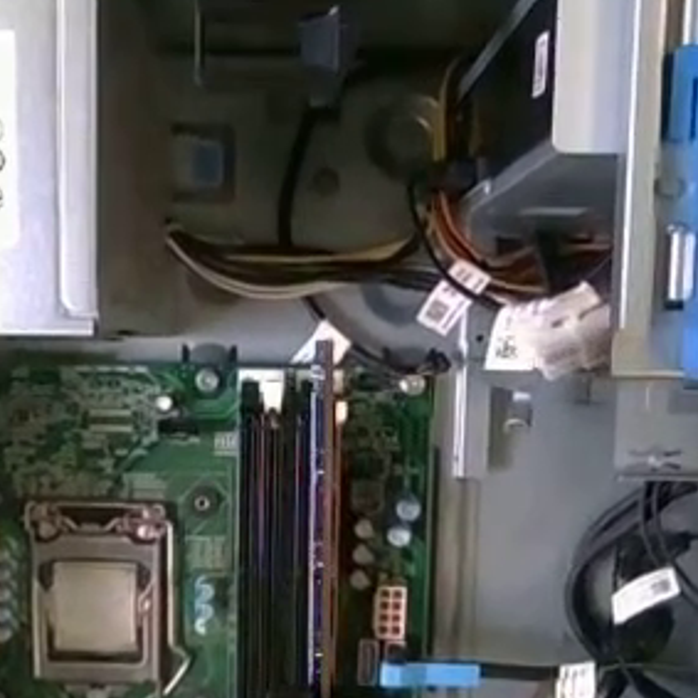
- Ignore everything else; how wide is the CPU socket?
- Width-wise, the CPU socket comes in at 49 mm.
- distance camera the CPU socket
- From the viewpoint of this photo, the CPU socket is 348 mm away.
